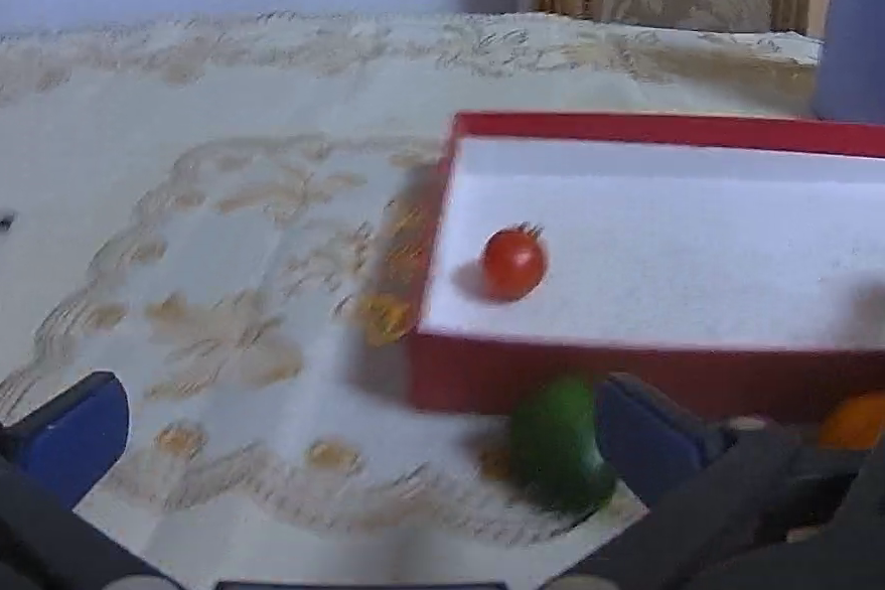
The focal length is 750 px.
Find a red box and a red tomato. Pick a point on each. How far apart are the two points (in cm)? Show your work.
Red box: at (761, 267), depth ≈ 29.4 cm
Red tomato: at (514, 258), depth ≈ 28.3 cm
Offset across the image ≈ 11.6 cm
Depth offset = 29.4 - 28.3 = 1.1 cm
Total distance = sqrt(offset across the image^2 + depth offset^2) = sqrt(11.6^2 + 1.1^2) = 11.7 cm
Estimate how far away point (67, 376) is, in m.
0.261
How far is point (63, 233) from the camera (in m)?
0.362
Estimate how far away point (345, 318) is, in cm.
28.8
